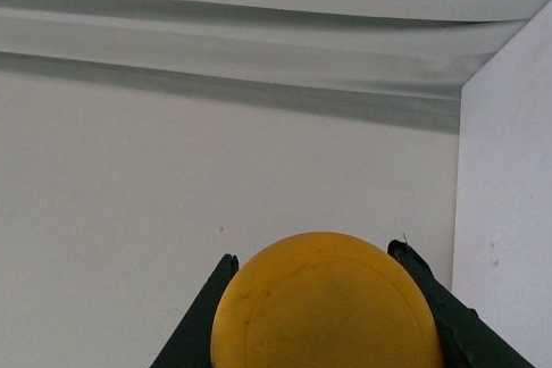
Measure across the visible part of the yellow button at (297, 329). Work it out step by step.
Physical span ≈ 3.5 cm
Opposite edges: (212, 329), (434, 329)
Span in the image = 434 - 212 = 222 px
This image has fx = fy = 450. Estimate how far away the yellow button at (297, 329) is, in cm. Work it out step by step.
Distance from the camera = focal length · physical span / span in the image = 450 · 3.5 / 222 = 7.1 cm
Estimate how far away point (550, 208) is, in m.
0.528
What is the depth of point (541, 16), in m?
0.588
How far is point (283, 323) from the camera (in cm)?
6.9
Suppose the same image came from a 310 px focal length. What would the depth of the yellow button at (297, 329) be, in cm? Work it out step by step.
Distance from the camera = focal length · physical span / span in the image = 310 · 3.5 / 222 = 4.9 cm
